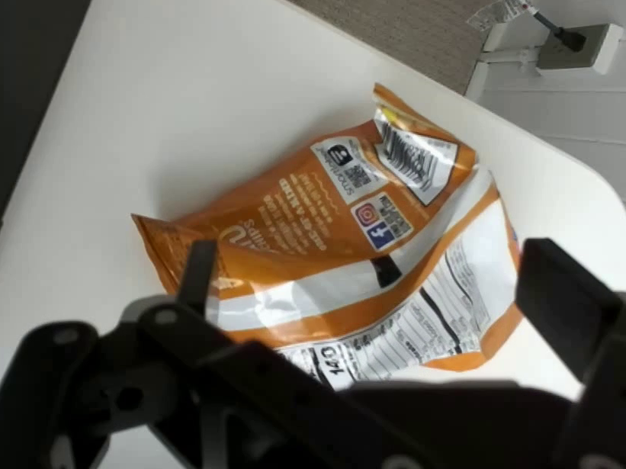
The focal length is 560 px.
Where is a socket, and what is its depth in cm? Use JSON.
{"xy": [566, 63], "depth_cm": 95.7}
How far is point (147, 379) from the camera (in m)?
0.113
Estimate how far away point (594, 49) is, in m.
0.912
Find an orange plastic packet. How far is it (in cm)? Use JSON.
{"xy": [367, 258], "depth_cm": 21.5}
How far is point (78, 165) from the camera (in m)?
0.211
